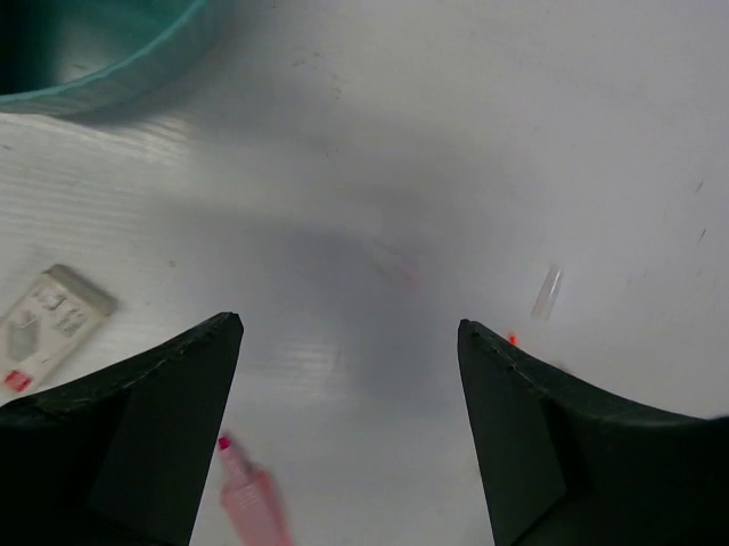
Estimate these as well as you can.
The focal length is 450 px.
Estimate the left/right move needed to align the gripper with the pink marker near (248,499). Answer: It's 0.059 m to the left.
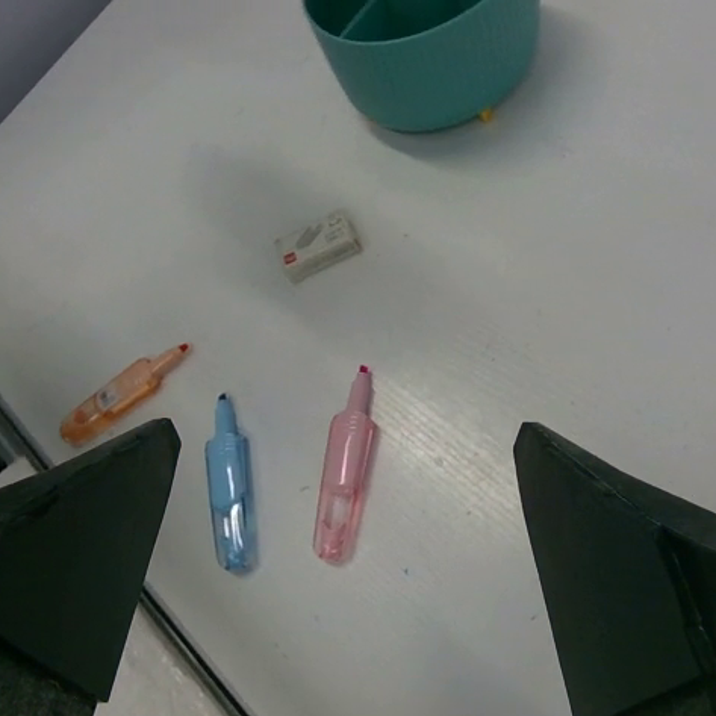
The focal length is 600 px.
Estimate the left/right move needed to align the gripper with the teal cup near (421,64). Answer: It's 0.037 m to the right.
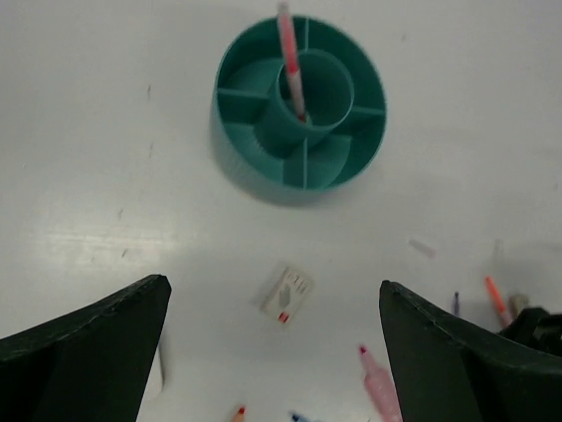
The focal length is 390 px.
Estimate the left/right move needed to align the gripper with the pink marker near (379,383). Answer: It's 0.104 m to the right.
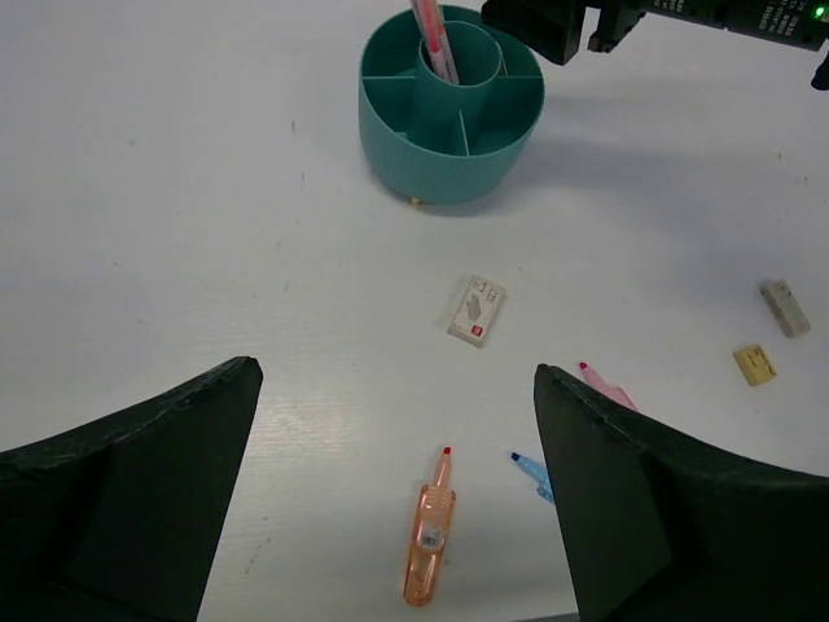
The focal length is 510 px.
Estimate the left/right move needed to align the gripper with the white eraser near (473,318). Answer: It's 0.053 m to the right.
